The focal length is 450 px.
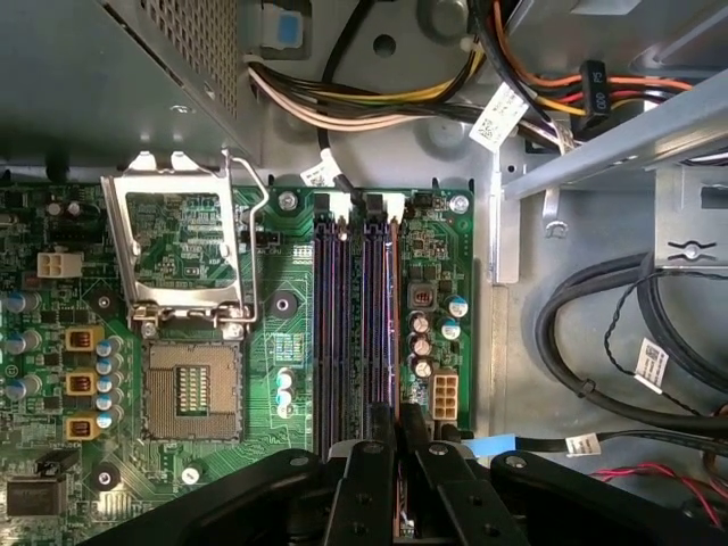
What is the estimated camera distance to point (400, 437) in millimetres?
138

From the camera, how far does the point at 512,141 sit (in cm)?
19.5

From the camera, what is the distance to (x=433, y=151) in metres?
0.200

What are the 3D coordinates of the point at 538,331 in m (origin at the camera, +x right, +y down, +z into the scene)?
(0.079, 0.024, 0.203)

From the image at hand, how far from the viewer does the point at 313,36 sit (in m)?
0.197

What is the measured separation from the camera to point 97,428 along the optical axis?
0.606 feet

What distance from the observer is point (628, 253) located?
0.205m

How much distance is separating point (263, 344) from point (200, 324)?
0.027 meters

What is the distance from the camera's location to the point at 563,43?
156mm

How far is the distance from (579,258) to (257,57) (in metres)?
0.163

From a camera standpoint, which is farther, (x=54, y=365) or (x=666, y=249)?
(x=54, y=365)

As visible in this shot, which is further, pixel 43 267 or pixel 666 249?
pixel 43 267

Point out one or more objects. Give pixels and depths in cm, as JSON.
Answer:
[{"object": "ram", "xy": [395, 329], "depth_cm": 17.8}, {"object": "open processor socket", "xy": [189, 386], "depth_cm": 18.9}, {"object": "metal drive bracket", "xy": [614, 147], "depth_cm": 11.0}]

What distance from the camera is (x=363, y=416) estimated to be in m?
0.183

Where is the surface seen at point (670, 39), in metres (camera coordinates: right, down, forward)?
(0.106, -0.083, 0.155)

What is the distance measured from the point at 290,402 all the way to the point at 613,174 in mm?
152

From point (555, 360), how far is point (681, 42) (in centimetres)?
13.0

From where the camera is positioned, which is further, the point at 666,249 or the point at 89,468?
the point at 89,468
